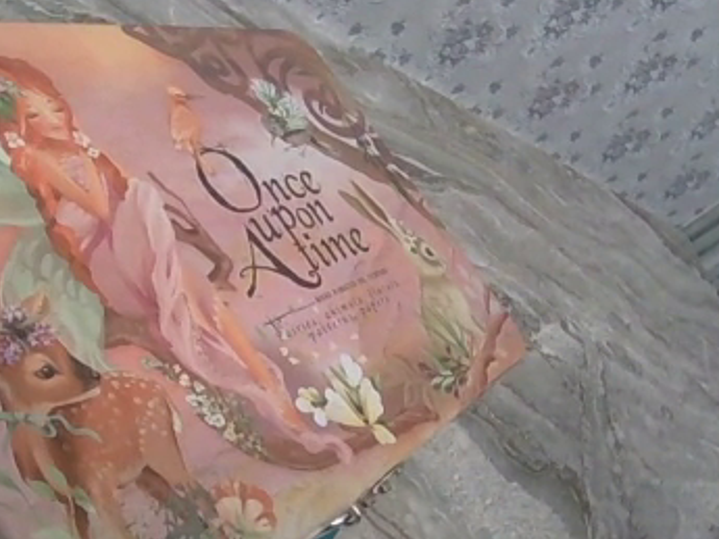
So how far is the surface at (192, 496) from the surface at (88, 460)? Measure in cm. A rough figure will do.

3 centimetres

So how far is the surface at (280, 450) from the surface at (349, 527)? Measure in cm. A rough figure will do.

14 centimetres

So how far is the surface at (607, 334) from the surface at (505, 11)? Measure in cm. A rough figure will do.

26 centimetres

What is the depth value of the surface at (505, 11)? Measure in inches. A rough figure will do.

26 inches

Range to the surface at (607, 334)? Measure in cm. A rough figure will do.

64 centimetres

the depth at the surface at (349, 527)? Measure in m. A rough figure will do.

0.34 metres

